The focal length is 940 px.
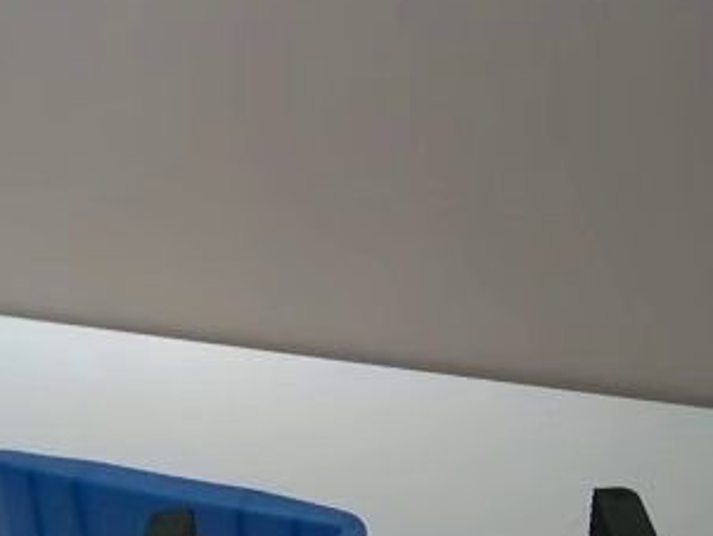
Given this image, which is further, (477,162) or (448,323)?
(448,323)

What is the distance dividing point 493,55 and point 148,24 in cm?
23.0

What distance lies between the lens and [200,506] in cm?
36.4

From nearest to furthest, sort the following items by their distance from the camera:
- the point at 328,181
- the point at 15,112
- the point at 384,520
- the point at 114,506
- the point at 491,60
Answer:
the point at 114,506, the point at 384,520, the point at 491,60, the point at 328,181, the point at 15,112

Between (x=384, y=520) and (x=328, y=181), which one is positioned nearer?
(x=384, y=520)

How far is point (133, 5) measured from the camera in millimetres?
616

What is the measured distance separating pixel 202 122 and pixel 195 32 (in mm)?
59

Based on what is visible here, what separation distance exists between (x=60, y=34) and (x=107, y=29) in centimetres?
3.8

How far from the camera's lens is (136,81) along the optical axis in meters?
0.63

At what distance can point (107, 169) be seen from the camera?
0.66m

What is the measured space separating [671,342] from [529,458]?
12.7cm

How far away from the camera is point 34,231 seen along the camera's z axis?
0.70 meters

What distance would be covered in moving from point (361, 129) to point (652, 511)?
28.7 centimetres

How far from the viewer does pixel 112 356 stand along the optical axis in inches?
25.90

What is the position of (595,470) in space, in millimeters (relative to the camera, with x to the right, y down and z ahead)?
(132, 112, 509)

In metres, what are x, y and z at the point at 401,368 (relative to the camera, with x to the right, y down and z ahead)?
(0.030, 0.068, 0.626)

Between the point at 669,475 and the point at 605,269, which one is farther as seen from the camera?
the point at 605,269

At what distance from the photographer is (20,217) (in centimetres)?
70.1

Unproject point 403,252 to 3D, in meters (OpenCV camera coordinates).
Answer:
(0.031, -0.010, 0.614)

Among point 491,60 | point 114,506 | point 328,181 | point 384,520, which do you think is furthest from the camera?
point 328,181

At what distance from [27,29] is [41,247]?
0.16m

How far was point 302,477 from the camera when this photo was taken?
0.51 metres

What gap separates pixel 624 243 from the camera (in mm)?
566
